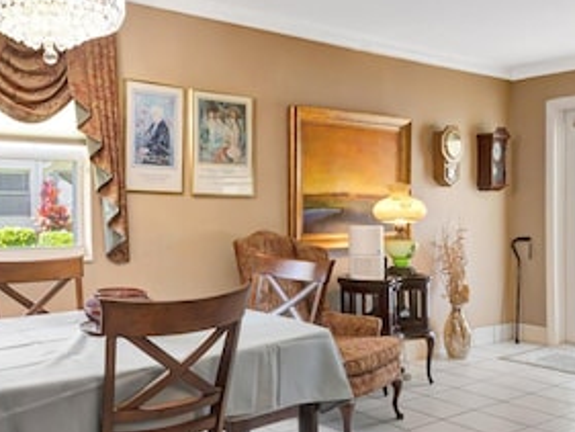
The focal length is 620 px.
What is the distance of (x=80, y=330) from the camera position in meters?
2.13

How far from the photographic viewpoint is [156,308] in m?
1.60

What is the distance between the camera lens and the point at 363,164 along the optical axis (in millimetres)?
4741

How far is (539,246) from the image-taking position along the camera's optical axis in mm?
5998

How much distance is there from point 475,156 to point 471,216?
513 mm

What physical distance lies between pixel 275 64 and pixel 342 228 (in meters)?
1.27

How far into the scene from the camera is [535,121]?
6.00m

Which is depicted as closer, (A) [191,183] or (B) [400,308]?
(A) [191,183]

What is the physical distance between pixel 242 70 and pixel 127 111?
0.92 metres

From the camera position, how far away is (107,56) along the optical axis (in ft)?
10.4

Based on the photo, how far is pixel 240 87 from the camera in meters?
3.94

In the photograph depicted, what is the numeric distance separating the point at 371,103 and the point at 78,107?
8.06ft

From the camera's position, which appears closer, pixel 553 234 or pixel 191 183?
pixel 191 183

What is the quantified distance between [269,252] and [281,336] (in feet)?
5.60

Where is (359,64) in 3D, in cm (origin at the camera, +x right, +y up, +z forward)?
(49, 112, 474)

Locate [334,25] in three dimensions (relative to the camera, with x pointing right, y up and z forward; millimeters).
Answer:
(291, 1305, 4380)

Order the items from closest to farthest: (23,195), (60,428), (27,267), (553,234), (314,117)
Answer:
(60,428) < (27,267) < (23,195) < (314,117) < (553,234)

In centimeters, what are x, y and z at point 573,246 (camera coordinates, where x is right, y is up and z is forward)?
(238, -26, 592)

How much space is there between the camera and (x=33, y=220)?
10.3 feet

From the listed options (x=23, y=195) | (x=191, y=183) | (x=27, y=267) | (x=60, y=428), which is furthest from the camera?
(x=191, y=183)

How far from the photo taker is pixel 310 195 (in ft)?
14.3

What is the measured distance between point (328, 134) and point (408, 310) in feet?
4.36

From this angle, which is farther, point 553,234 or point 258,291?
point 553,234
